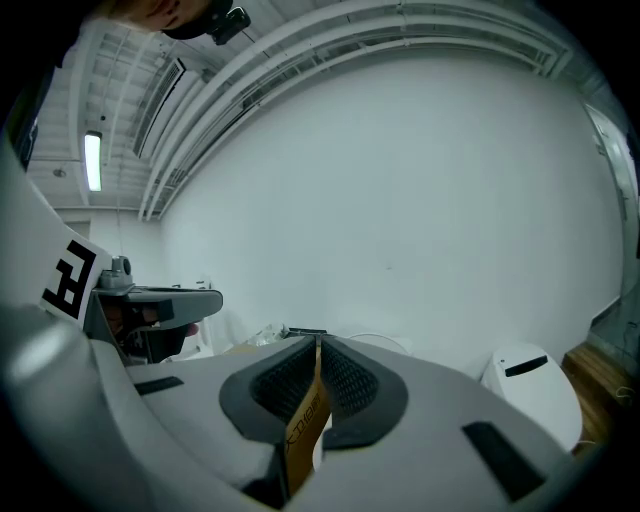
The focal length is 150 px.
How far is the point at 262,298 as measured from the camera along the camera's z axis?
107.4cm

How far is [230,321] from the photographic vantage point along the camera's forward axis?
126.9cm

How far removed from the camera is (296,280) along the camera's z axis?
0.946 meters

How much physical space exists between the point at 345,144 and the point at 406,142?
0.348 m

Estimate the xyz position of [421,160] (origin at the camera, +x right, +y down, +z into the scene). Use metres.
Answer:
(0.527, -0.502, 0.616)

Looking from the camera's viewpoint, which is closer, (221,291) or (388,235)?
(388,235)

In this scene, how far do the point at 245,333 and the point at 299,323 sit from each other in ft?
2.043

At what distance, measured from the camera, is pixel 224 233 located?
48.66 inches

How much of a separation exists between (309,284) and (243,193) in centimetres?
92.3

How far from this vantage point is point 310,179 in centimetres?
87.2

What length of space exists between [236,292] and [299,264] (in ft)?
2.326

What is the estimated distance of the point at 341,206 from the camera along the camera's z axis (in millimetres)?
807

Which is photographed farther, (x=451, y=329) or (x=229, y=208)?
(x=229, y=208)

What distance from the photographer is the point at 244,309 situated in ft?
3.844

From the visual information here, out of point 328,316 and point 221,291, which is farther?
point 221,291

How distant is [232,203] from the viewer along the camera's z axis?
1179 millimetres

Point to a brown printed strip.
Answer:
[303, 420]

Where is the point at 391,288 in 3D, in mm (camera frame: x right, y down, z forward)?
(366, 161, 721)
